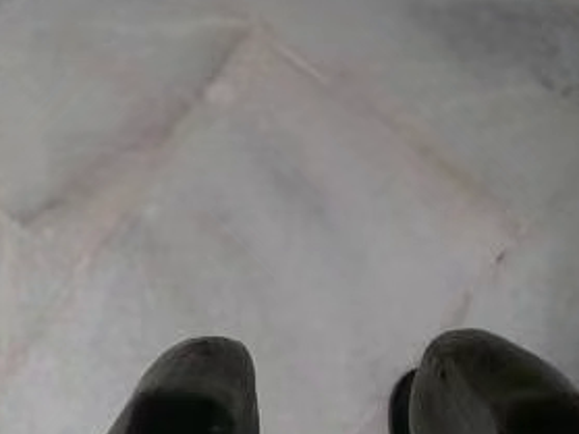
point 470,322 camera range:
26.3 inches.
distance camera to point 304,125:
28.0 inches.
point 23,171 camera distance:
29.0 inches.
distance from camera to point 148,266:
27.8 inches.
point 239,212 depth estimate:
27.7 inches.
point 563,71 depth value:
27.3 inches.
